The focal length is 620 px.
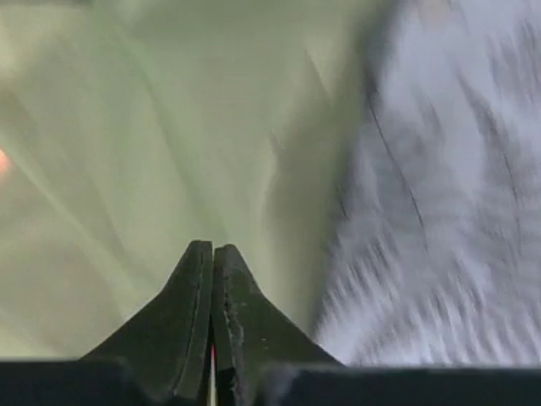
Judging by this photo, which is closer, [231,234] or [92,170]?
[231,234]

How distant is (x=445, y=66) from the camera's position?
189mm

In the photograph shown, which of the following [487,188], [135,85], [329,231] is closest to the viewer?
[487,188]

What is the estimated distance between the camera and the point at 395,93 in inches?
7.73

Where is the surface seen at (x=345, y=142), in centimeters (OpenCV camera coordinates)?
(2.4, -2.0, 20.3)

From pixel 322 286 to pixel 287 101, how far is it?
0.063m

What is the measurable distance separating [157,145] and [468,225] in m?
0.113

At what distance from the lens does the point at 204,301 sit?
103 mm

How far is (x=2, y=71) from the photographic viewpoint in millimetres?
266

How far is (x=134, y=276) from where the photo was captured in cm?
24.1

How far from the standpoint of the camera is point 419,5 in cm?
19.1

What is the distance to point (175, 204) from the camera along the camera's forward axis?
9.00 inches

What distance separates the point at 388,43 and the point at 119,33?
103mm

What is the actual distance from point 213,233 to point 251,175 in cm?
2.7

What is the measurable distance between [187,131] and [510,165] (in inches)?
4.19

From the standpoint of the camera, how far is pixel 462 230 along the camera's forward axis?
0.625 ft

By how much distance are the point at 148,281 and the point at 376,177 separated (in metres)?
0.097

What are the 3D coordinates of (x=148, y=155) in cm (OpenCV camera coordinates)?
(-4.7, -1.8, 23.3)

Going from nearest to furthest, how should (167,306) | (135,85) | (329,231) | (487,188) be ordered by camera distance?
(167,306)
(487,188)
(329,231)
(135,85)

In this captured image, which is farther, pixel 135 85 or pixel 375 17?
pixel 135 85

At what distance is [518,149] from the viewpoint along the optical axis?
0.182 meters

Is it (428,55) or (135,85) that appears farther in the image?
(135,85)

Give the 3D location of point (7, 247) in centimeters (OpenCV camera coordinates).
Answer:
(-11.7, 2.0, 26.8)
